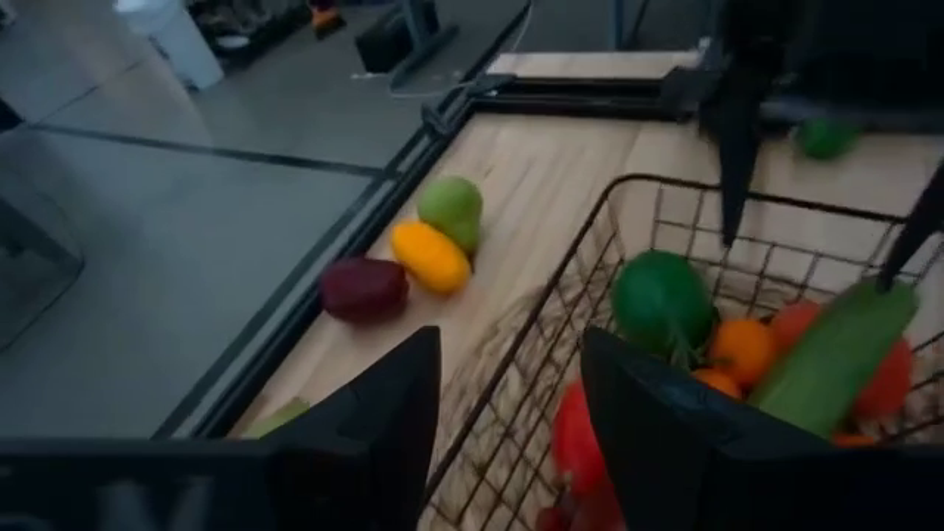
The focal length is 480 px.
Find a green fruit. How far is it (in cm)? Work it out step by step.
Pixel: (450, 199)
Edge pixels: (427, 187), (480, 225)
Apparent span = √((480 - 427)² + (225 - 187)²) = 65 px
Real span ≈ 6.8 cm
Depth = focal length × real span / apparent span = 480 × 6.8 / 65 = 50.2 cm
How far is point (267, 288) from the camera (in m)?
1.83
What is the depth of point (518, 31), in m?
2.86
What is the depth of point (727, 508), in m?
0.06
